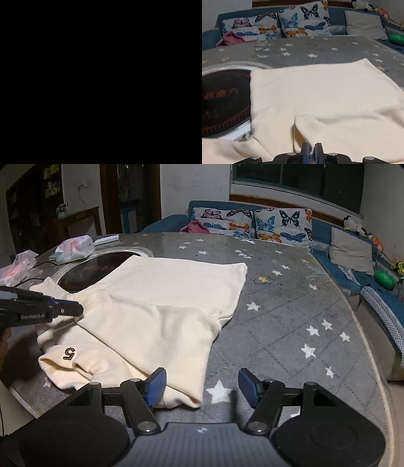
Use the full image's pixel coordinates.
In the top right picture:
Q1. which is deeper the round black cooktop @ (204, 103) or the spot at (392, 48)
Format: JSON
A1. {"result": "spot at (392, 48)"}

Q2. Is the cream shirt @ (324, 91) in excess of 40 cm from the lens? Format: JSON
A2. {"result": false}

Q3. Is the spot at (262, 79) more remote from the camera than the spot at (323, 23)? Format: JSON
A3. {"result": false}

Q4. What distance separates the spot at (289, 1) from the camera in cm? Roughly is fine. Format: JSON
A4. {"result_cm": 210}

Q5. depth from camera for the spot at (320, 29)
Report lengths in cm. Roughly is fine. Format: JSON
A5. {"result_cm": 189}

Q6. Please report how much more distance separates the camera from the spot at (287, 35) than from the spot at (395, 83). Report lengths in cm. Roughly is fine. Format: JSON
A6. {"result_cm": 147}

